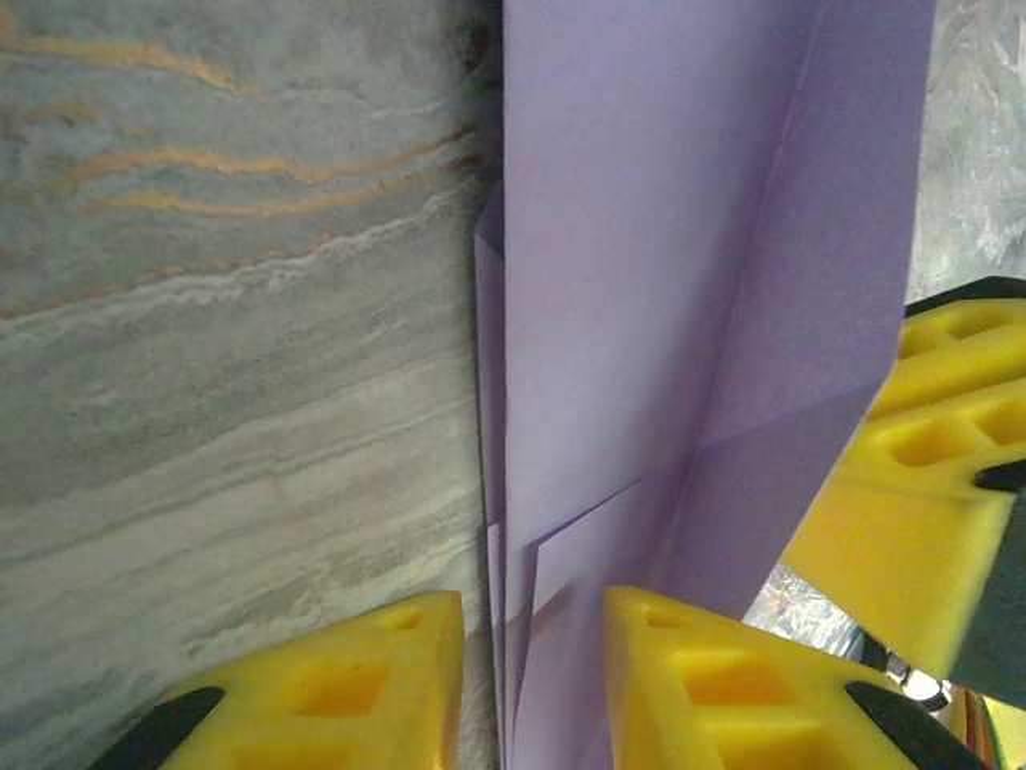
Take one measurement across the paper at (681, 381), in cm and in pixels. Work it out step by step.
Actual size ≈ 5.5 cm
Endpoints: (480, 362), (869, 400)
Apparent size = √((869 - 480)² + (400 - 362)²) = 391 px
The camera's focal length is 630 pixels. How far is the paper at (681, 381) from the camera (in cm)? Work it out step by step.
Distance from the camera = focal length × actual size / apparent size = 630 × 5.5 / 391 = 8.9 cm
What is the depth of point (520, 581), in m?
0.098
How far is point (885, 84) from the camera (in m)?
0.085
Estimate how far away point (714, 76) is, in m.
0.089
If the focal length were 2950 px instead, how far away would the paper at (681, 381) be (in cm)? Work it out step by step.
Distance from the camera = focal length × actual size / apparent size = 2950 × 5.5 / 391 = 41.5 cm
